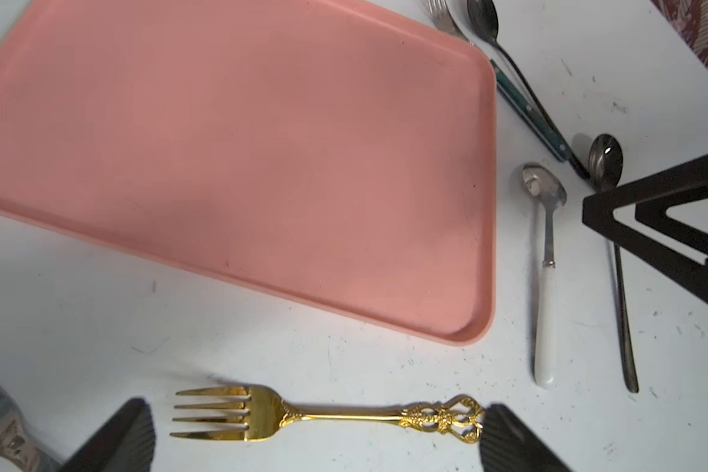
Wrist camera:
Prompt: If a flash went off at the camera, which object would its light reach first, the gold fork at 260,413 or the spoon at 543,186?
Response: The gold fork

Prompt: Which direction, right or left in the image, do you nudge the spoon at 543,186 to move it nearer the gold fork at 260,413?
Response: Left

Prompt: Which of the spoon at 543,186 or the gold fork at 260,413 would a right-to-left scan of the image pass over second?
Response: The gold fork

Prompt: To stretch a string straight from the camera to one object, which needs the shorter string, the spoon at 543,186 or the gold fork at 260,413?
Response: The gold fork

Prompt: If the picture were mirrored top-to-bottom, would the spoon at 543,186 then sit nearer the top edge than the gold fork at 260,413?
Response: No

